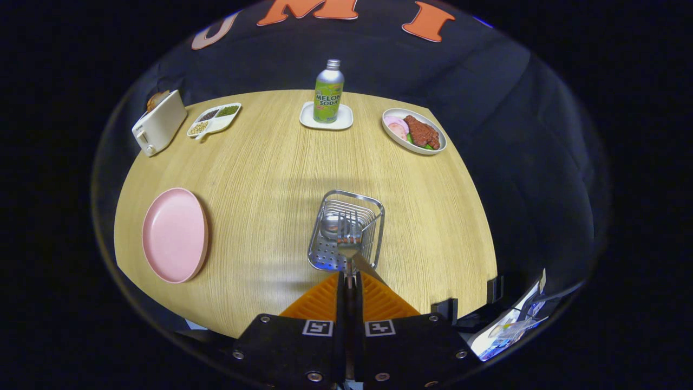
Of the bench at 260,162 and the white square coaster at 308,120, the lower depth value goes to the bench.
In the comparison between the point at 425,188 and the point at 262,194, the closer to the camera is the point at 262,194.
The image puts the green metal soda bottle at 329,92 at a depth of 31 cm.
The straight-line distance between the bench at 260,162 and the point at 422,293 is 42 cm.
